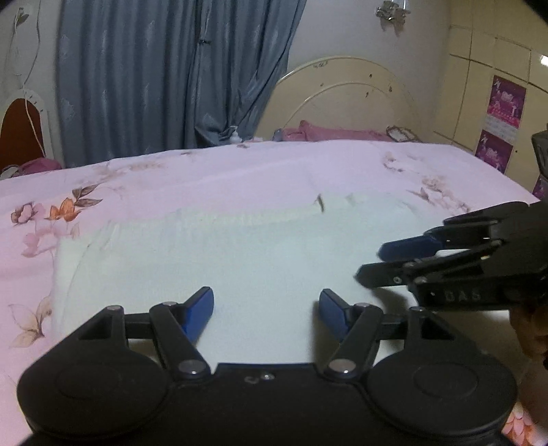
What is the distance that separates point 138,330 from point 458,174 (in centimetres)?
72.4

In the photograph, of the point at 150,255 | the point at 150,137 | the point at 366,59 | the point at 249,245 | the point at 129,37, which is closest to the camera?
the point at 150,255

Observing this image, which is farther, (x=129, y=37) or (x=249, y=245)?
(x=129, y=37)

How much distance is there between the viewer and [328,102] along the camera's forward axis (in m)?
1.584

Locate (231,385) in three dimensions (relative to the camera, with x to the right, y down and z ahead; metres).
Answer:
(-0.009, 0.037, 0.054)

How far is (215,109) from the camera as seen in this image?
1.350m

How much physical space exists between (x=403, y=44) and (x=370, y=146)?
1947 millimetres

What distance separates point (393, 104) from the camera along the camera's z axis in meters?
1.803

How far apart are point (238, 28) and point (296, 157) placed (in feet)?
4.105

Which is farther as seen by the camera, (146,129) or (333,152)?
(146,129)

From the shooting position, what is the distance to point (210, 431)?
0.040 meters

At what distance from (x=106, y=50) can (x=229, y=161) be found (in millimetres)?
1224

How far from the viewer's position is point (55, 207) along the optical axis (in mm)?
217

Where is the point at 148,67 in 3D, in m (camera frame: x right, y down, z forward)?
(-0.626, -0.869, 1.025)

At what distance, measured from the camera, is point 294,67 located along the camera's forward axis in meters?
1.383

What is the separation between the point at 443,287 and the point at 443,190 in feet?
1.344

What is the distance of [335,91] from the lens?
1.555 metres

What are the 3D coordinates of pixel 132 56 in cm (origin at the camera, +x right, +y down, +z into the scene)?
(-70.2, -91.5, 95.4)

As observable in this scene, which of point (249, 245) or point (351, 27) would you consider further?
point (351, 27)

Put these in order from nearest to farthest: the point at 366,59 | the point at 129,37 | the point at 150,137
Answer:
the point at 129,37
the point at 150,137
the point at 366,59

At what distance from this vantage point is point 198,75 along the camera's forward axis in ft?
3.794

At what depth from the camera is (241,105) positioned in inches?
53.28

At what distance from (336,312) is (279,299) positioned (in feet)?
0.202
